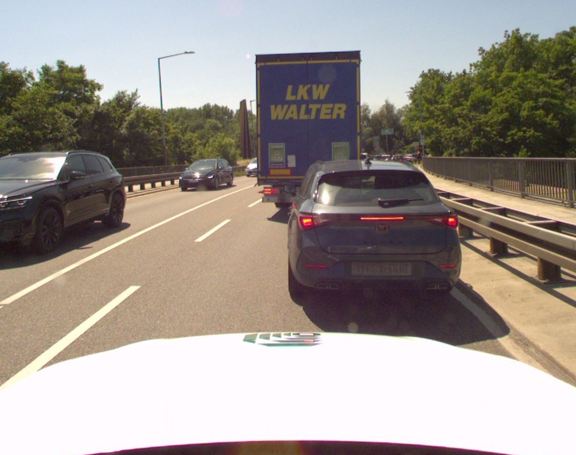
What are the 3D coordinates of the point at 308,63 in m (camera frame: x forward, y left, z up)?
(11.23, -0.48, 3.97)

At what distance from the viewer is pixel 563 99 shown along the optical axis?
48.2m

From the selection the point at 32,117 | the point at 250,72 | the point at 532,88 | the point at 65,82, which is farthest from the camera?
the point at 532,88

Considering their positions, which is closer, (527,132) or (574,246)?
(574,246)

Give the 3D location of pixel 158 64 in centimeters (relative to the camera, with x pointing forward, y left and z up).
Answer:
(3130, 898, 1101)

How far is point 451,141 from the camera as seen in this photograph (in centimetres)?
4253

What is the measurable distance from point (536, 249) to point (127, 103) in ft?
115

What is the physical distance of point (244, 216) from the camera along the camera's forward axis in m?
12.1

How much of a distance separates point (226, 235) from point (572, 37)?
233 feet

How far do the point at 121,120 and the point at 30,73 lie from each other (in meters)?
6.86

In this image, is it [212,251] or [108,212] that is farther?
[108,212]

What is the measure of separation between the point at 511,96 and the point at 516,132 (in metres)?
4.23

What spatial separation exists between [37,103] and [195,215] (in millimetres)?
22107

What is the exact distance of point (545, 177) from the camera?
35.1 feet

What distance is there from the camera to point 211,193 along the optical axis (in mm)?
20157

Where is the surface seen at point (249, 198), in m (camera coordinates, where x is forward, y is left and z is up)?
(17.43, 1.43, 1.07)

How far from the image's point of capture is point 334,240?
4368 millimetres

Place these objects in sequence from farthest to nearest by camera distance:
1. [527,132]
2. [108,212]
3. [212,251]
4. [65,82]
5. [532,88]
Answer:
[532,88], [527,132], [65,82], [108,212], [212,251]

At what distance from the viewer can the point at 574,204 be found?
33.1ft

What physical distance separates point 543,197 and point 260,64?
7602 millimetres

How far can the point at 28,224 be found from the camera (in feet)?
24.6

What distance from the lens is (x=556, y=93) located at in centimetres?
4736

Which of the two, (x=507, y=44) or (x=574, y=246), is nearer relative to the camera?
(x=574, y=246)
